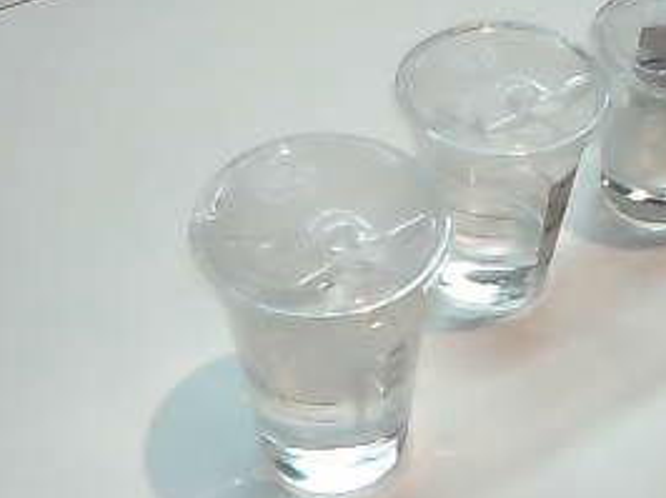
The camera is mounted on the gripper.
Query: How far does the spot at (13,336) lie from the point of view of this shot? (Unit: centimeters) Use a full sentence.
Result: The spot at (13,336) appears at a camera distance of 57.4 centimeters.
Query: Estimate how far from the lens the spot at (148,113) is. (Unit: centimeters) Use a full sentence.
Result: The camera sees the spot at (148,113) at a depth of 69.1 centimeters.
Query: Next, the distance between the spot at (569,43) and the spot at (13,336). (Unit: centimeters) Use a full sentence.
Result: The segment joining the spot at (569,43) and the spot at (13,336) has a length of 30.6 centimeters.
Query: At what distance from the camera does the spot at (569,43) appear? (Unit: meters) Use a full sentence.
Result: Measured from the camera, the spot at (569,43) is 0.521 meters away.
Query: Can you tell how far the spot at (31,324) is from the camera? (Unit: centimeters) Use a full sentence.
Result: Measured from the camera, the spot at (31,324) is 57.9 centimeters away.
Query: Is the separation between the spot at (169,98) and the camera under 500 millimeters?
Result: no
